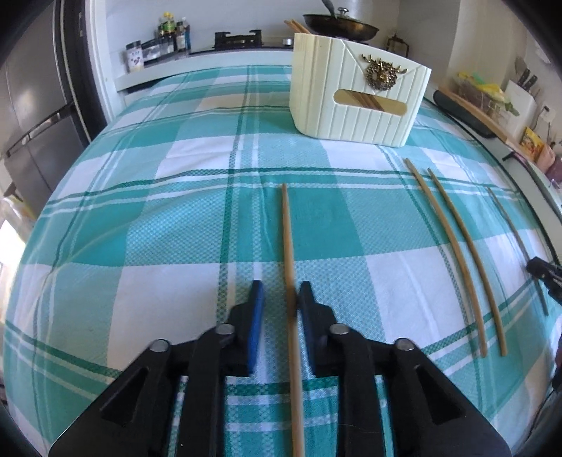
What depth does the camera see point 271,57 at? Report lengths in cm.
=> It's 48 cm away.
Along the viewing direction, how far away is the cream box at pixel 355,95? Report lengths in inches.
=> Approximately 8 in.
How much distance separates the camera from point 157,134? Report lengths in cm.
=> Estimated at 24 cm.
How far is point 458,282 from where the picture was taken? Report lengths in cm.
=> 13 cm.
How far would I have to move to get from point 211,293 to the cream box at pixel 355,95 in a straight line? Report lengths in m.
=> 0.23 m or so.
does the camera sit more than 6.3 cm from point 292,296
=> Yes.
